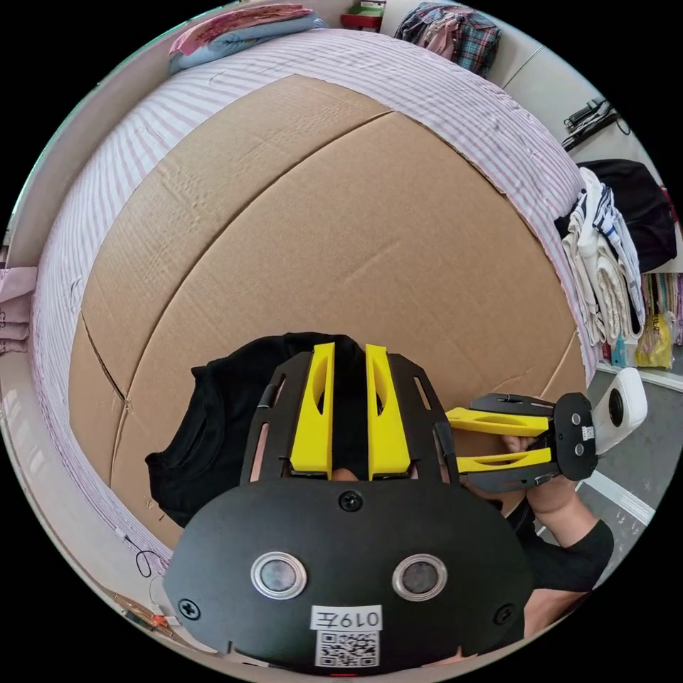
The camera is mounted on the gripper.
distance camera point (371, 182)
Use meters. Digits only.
0.267
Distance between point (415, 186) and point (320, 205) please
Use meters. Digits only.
0.171
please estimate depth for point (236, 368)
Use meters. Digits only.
0.275
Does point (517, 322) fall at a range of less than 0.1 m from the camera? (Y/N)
N
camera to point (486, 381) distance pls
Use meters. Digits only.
0.304
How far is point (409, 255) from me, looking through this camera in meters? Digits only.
0.281
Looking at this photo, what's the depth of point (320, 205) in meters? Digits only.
0.270
